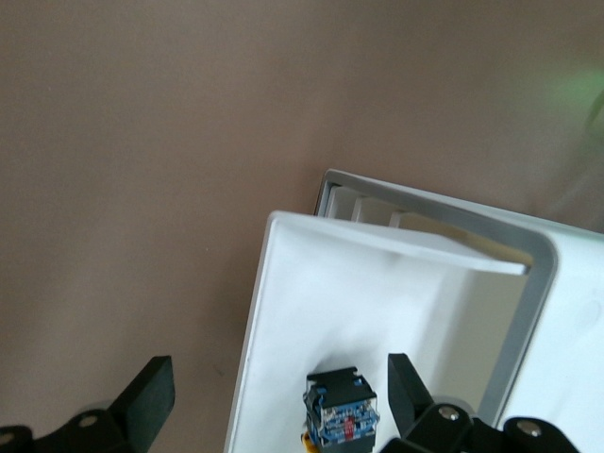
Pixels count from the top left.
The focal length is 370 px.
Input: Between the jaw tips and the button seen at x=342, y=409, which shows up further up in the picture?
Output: The jaw tips are further up in the picture.
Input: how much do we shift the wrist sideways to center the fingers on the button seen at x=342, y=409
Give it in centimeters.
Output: 3.2cm right to line up with the button seen at x=342, y=409.
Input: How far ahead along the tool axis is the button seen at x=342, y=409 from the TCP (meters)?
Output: The button seen at x=342, y=409: 0.030m.
